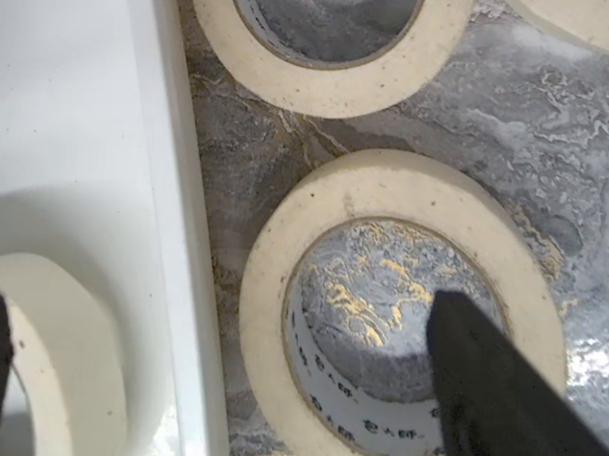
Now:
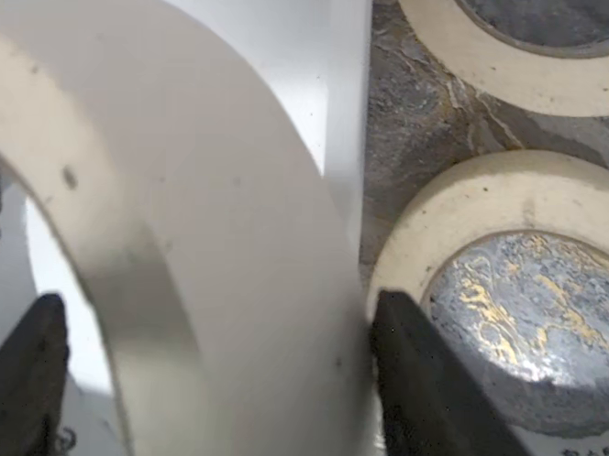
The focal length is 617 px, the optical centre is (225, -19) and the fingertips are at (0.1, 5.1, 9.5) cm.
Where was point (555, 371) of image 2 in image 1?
[413, 341]
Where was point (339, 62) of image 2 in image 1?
[152, 129]
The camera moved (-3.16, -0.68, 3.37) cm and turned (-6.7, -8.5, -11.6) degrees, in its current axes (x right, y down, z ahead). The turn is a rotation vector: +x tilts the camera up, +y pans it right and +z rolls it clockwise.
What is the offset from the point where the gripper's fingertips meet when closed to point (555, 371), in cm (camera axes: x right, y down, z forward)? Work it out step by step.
Same point in image 1: (413, 341)
Lens distortion: small
Corrected for the turn = (413, 341) rotated by (6.7, 8.5, 11.6) degrees = (432, 303)
Shift in x = 432 − 555 = -123 px
Pixels from centre = 432 − 225 = 207 px
Depth = (focal length × move right − pixels from centre × move ahead) ÷ shift = (617 × (-3.16) − 207 × 3.37) ÷ (-123) = (-1949.72 − 697.59) ÷ (-123) = -2647.31 ÷ (-123) = 21.5 cm
Right of the camera ≈ 11.5 cm
Down from the camera ≈ 12.7 cm
Offset = (right, down, depth) − fingertips = (11.5, 12.7, 21.5) − (0.1, 5.1, 9.5) = (11.4, 7.6, 12.0) cm
Between the fingers? no
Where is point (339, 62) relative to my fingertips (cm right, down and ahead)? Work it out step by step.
Same point in image 1: (152, 129)
Lens distortion: small
Corrected for the turn = (152, 129) rotated by (6.7, 8.5, 11.6) degrees = (224, 46)
Shift in x = 224 − 339 = -115 px
Pixels from centre = 224 − 225 = -1 px
Depth = (focal length × move right − pixels from centre × move ahead) ÷ shift = (617 × (-3.16) − (-1) × 3.37) ÷ (-115) = (-1949.72 − (-3.37)) ÷ (-115) = -1946.35 ÷ (-115) = 16.9 cm
Right of the camera = (x − centre x) × depth ÷ focal length = (339 − 225) × 16.9 ÷ 617 = 3.1 cm
Down from the camera = (y − centre y) × depth ÷ focal length = (62 − (-19)) × 16.9 ÷ 617 = 2.2 cm
Offset = (right, down, depth) − fingertips = (3.1, 2.2, 16.9) − (0.1, 5.1, 9.5) = (3.0, -2.9, 7.4) cm
Between the fingers? no
